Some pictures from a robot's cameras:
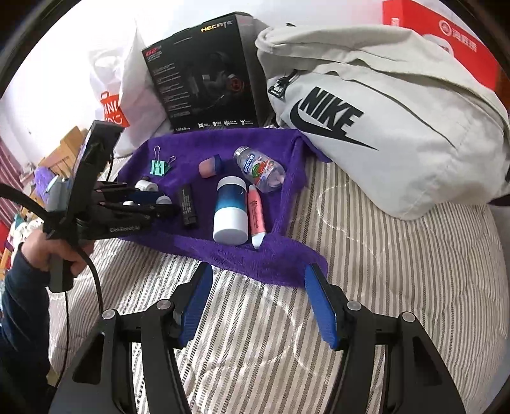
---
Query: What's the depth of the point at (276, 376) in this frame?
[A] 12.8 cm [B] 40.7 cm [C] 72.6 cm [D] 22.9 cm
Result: [A] 12.8 cm
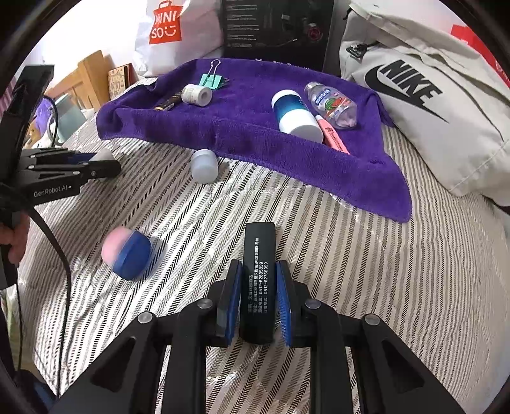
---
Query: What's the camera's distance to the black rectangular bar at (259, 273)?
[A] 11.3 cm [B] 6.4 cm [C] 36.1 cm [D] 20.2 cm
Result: [A] 11.3 cm
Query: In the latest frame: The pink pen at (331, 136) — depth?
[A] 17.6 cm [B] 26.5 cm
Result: [A] 17.6 cm
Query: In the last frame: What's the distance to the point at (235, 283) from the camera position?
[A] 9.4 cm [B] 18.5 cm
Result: [A] 9.4 cm
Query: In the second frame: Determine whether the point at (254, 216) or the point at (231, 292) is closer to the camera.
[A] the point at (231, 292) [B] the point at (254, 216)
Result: [A] the point at (231, 292)
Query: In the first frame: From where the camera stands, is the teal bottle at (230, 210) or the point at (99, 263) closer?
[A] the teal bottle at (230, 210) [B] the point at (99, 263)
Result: [A] the teal bottle at (230, 210)
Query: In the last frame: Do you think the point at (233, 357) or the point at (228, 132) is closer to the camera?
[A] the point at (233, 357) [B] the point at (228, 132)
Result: [A] the point at (233, 357)
